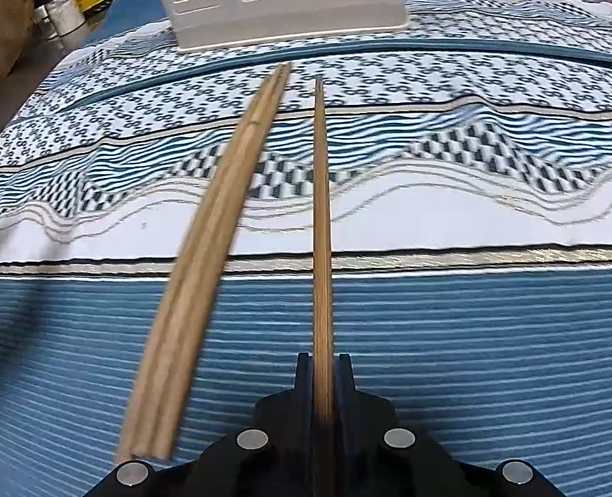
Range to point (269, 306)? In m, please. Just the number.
0.147
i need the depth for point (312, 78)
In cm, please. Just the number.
22.8
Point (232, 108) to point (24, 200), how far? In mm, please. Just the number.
170
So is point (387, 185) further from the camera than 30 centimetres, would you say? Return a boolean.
false
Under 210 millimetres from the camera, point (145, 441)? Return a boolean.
true
